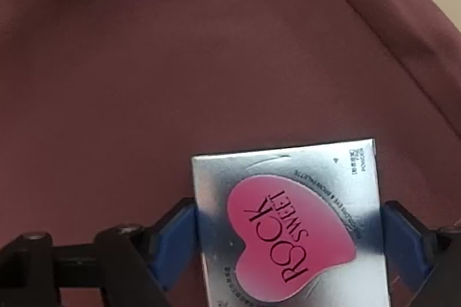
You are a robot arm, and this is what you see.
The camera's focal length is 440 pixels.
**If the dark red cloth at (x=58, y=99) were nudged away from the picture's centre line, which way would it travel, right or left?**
left

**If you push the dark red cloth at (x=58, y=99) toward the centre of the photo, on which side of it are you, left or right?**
left

